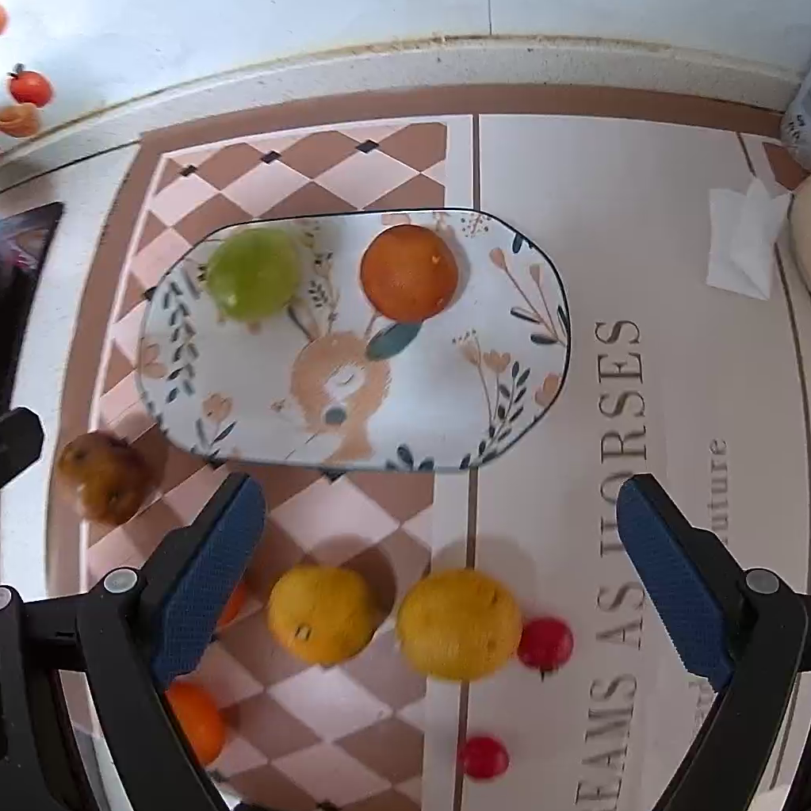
Comparing the white tissue and the patterned plate at (252, 393), the physically smaller object is the white tissue.
For horizontal centring in the image, the green fruit at (252, 273) has to move to the right.
If the patterned plate at (252, 393) were picked up and set down at the brown spotted fruit at (105, 476), it would have traveled across the image to the left.
direction to move the orange at (408, 270) to reach the brown spotted fruit at (105, 476), left or right: left
